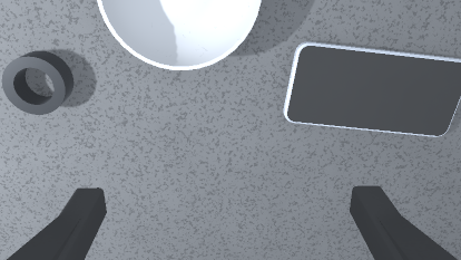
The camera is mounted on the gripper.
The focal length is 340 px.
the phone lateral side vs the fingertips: right
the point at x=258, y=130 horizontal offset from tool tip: right 3.2 cm
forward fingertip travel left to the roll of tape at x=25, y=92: 17.6 cm
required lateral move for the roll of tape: left
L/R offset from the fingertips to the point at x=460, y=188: right 23.6 cm
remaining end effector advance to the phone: 18.8 cm
